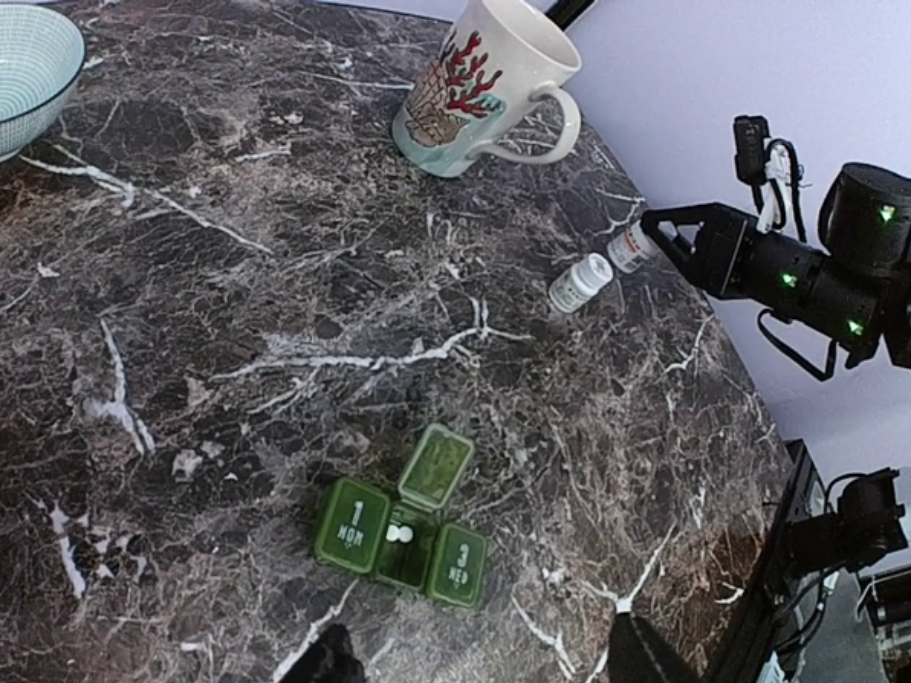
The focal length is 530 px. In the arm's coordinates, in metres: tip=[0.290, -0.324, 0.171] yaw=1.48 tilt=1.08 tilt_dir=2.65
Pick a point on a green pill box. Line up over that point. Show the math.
Green pill box: at (356, 527)
Going straight down, the gripper lands at: (277, 637)
Offset right in the picture ≈ 0.026 m
Offset up in the picture ≈ 0.053 m
Picture right, in the arm's axes = (cos(yaw), sin(yaw)) = (cos(1.48), sin(1.48)) = (0.091, 0.996)
Picture up, in the arm's axes = (-sin(yaw), cos(yaw)) = (-0.996, 0.091)
Move = offset right × picture right + offset up × picture up = 0.026 × (0.091, 0.996) + 0.053 × (-0.996, 0.091) = (-0.050, 0.031) m
Goal = tip + move = (0.290, -0.324) + (-0.050, 0.031) = (0.240, -0.293) m
Length of the move = √((-0.050)² + 0.031²) = 0.059 m
Already lined up (within 0.02 m)? 0.059 ≥ 0.02, so no
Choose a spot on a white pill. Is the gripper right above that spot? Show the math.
White pill: at (404, 534)
Going straight down, the gripper lands at: (277, 637)
Offset right in the picture ≈ 0.061 m
Offset up in the picture ≈ 0.058 m
Picture right, in the arm's axes = (cos(yaw), sin(yaw)) = (cos(1.48), sin(1.48)) = (0.091, 0.996)
Picture up, in the arm's axes = (-sin(yaw), cos(yaw)) = (-0.996, 0.091)
Move = offset right × picture right + offset up × picture up = 0.061 × (0.091, 0.996) + 0.058 × (-0.996, 0.091) = (-0.052, 0.066) m
Goal = tip + move = (0.290, -0.324) + (-0.052, 0.066) = (0.238, -0.258) m
Length of the move = √((-0.052)² + 0.066²) = 0.084 m
Lined up (within 0.02 m)? 0.084 ≥ 0.02, so no
